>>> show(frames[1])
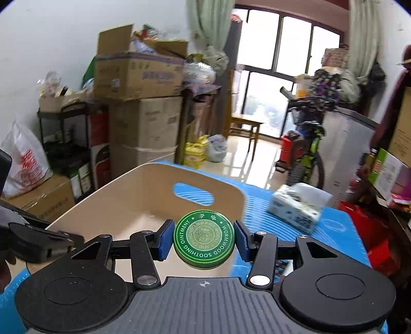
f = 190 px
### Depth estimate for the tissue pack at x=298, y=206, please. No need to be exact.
Approximately 422 mm.

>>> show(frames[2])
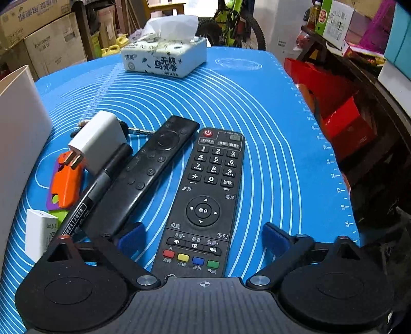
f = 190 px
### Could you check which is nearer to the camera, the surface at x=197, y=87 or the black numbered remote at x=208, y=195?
I'd say the black numbered remote at x=208, y=195.

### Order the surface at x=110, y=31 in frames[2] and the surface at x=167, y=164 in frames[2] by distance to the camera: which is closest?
The surface at x=167, y=164 in frames[2], I think.

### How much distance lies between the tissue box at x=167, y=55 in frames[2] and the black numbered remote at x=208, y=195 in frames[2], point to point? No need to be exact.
About 236 mm apart.

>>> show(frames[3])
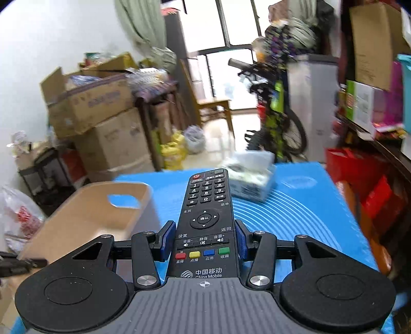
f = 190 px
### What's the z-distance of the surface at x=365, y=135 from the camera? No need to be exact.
601 mm from the camera.

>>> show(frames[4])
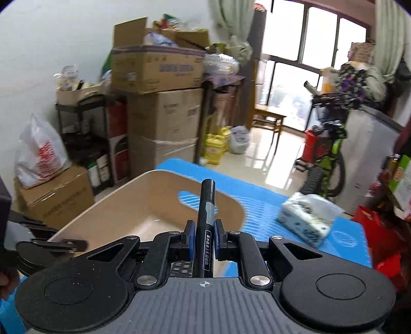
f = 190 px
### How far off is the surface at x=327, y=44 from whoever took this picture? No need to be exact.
It's 1908 mm away.

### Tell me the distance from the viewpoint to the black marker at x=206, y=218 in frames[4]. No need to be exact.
Roughly 129 mm from the viewpoint.

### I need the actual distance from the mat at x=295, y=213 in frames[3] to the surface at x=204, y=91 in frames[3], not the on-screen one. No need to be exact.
roughly 2844 mm

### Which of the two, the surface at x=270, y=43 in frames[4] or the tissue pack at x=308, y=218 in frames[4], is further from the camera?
Farther: the surface at x=270, y=43 in frames[4]

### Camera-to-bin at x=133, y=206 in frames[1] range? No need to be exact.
Close to 353 mm.

